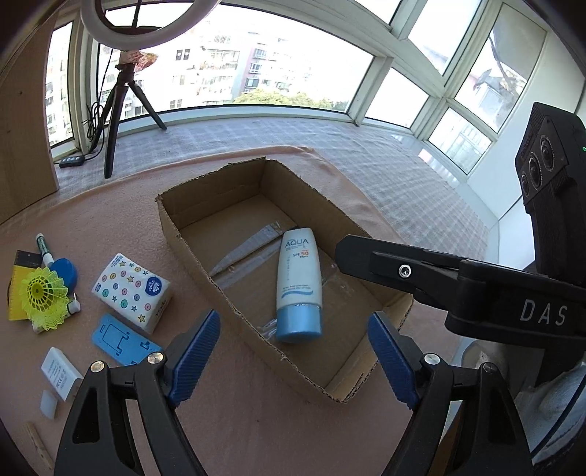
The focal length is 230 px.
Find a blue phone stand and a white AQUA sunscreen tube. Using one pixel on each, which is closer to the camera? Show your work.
Blue phone stand: pixel (125, 339), depth ≈ 15.8 cm
White AQUA sunscreen tube: pixel (299, 282), depth ≈ 22.6 cm
Compare the depths: 15.8 < 22.6
Closer to the camera: blue phone stand
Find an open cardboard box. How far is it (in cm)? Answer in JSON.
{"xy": [183, 242], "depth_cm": 17.6}
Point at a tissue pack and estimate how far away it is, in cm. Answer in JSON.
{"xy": [131, 291], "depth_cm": 16.8}
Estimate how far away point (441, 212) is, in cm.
55.9
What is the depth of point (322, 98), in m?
0.660
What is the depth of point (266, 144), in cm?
45.4
